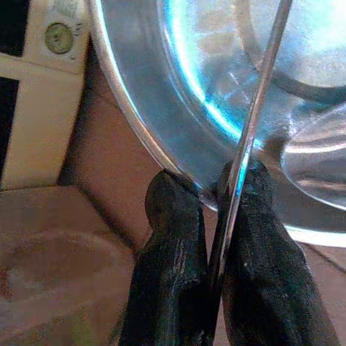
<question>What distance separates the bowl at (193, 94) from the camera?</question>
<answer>approximately 0.139 m</answer>
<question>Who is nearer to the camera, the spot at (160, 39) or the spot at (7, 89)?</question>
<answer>the spot at (160, 39)</answer>
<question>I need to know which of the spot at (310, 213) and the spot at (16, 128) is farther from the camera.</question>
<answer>the spot at (16, 128)</answer>
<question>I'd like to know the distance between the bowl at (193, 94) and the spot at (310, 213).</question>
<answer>approximately 0.075 m</answer>
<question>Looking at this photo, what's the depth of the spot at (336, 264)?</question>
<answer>approximately 0.120 m</answer>
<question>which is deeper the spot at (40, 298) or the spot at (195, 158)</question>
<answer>the spot at (40, 298)</answer>
